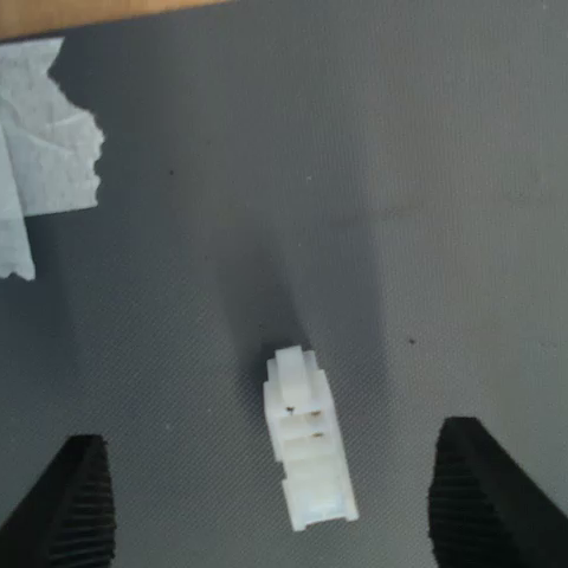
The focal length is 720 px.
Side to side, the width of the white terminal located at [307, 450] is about twelve millimetres.
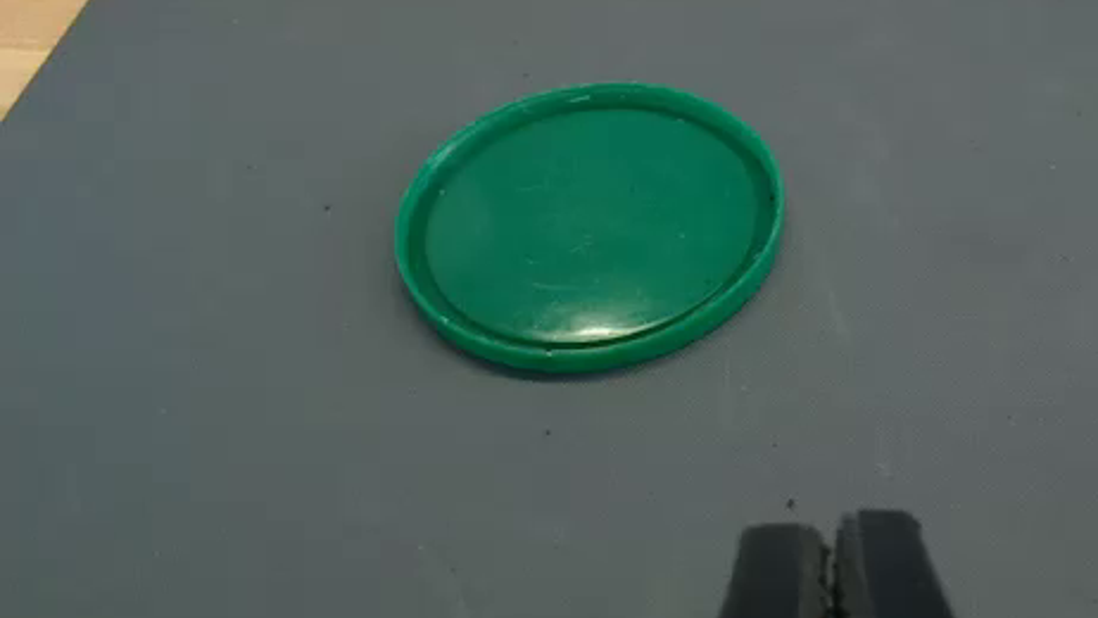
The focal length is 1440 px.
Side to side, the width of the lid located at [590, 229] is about eighty-six millimetres.
